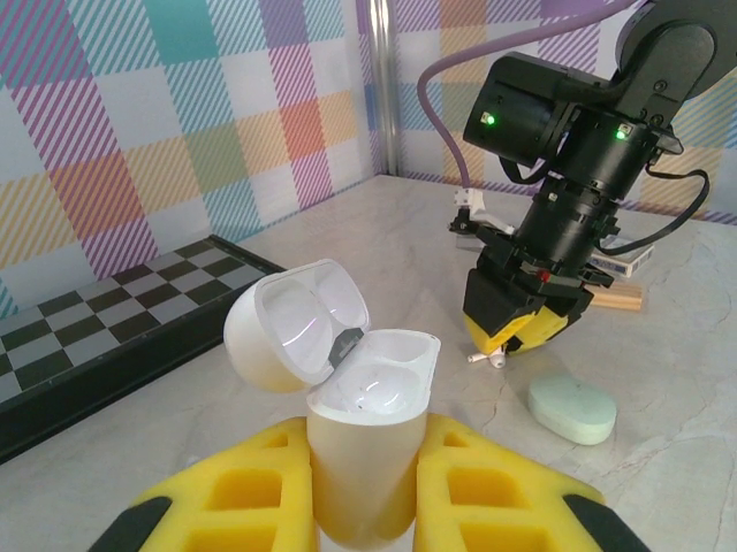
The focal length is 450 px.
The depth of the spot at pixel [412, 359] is 9.4 cm.
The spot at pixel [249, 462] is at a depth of 6.9 cm.
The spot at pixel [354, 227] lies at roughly 69.5 cm from the camera.
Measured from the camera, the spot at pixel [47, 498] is 32.2 cm away.
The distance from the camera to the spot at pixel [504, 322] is 34.1 cm.
